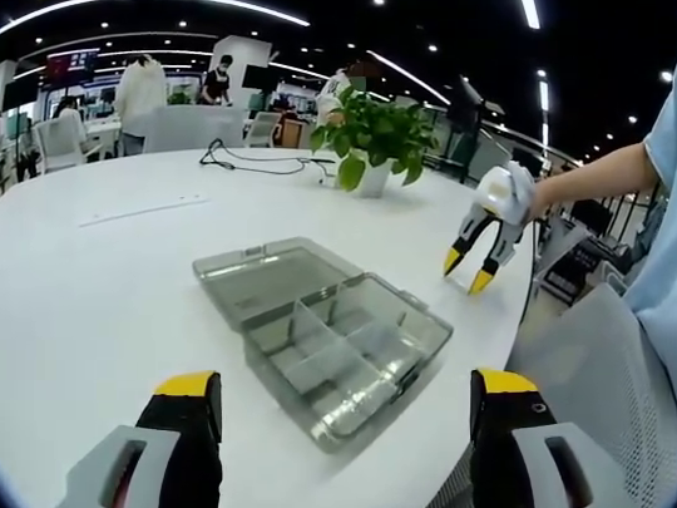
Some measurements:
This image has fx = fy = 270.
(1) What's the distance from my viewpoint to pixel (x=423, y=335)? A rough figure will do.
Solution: 25 centimetres
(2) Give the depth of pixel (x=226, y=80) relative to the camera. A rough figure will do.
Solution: 306 centimetres
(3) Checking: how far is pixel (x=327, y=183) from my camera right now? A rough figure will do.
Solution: 77 centimetres
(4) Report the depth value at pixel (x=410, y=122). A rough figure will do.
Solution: 62 centimetres
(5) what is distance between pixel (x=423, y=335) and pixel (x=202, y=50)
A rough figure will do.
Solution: 656 centimetres
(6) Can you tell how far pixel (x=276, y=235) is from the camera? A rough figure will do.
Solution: 42 centimetres
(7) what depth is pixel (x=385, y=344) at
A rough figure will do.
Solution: 23 centimetres
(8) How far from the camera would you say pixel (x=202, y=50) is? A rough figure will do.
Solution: 390 centimetres
